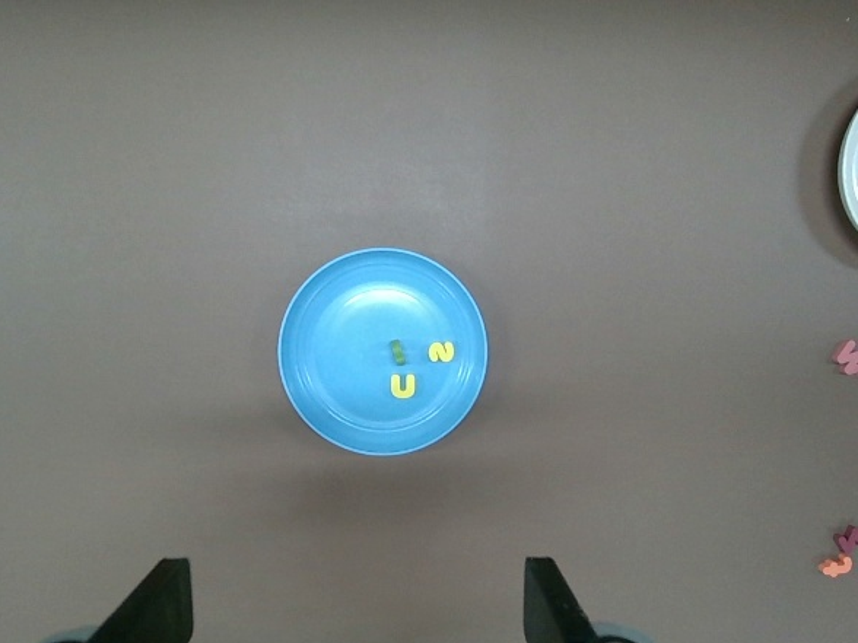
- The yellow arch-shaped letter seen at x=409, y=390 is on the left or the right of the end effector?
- right
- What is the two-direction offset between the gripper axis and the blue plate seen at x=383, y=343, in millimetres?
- 3 millimetres to the left, 41 millimetres up
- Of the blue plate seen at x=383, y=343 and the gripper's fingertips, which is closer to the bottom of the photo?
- the gripper's fingertips
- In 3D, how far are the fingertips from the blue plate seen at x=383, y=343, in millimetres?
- around 393 millimetres
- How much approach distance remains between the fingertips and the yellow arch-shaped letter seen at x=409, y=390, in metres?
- around 0.389 metres
